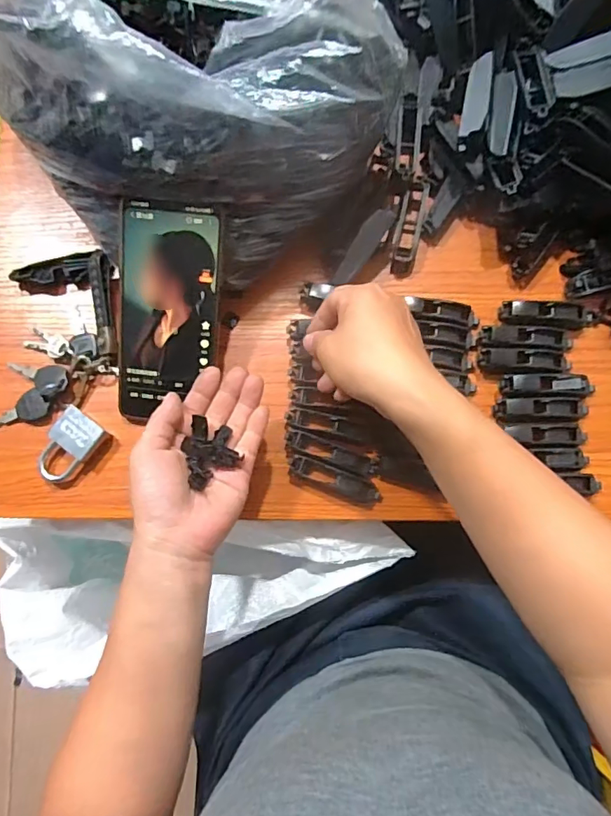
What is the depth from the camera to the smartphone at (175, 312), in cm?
38.1
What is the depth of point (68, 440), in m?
0.391
